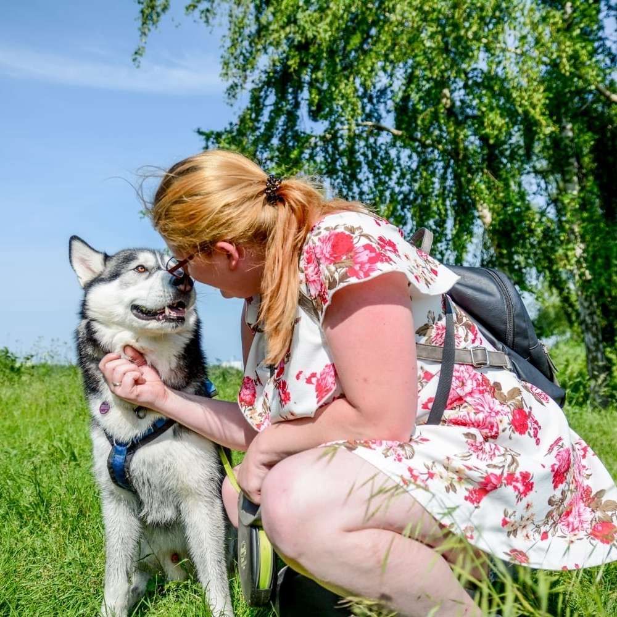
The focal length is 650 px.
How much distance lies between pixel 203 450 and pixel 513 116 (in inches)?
232

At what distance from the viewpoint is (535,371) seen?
2127 millimetres

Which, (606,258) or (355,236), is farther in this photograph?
(606,258)

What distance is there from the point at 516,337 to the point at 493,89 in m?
5.65

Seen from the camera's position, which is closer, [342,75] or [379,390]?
[379,390]

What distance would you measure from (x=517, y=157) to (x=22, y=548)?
22.7ft

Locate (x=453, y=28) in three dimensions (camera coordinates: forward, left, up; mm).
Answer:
(6801, -1511, 2916)

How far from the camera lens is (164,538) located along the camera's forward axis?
9.12 ft

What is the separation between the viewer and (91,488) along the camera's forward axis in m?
3.30

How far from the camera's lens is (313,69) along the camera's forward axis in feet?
26.2

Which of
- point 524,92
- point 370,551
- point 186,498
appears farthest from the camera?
point 524,92

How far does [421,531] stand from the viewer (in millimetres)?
1727

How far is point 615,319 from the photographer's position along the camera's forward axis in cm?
874

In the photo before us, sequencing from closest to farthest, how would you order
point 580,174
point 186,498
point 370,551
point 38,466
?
point 370,551 < point 186,498 < point 38,466 < point 580,174

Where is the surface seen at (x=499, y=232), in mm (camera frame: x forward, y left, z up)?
(7770, -2269, 905)

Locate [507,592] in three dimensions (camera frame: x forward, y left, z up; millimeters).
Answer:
(1201, -366, -521)

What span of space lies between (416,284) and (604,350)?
7539 millimetres

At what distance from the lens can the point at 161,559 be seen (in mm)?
2830

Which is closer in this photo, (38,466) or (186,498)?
(186,498)

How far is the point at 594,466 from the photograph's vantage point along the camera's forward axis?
212 cm

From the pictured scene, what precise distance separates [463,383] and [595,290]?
6053mm

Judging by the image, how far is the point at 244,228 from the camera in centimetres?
192

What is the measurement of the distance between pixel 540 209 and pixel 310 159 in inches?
111
